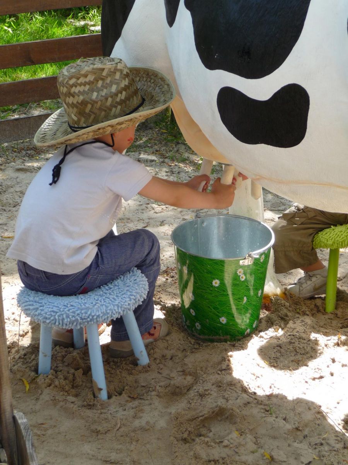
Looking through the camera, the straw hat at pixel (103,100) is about one hundred eighty-five centimetres away.
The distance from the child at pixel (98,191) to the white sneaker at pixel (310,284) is eighty centimetres.
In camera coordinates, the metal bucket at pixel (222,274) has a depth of two hundred eight centimetres.
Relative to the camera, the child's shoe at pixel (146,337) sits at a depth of two hundred seventeen centimetres.
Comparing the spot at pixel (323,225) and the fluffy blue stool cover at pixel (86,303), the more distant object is the spot at pixel (323,225).
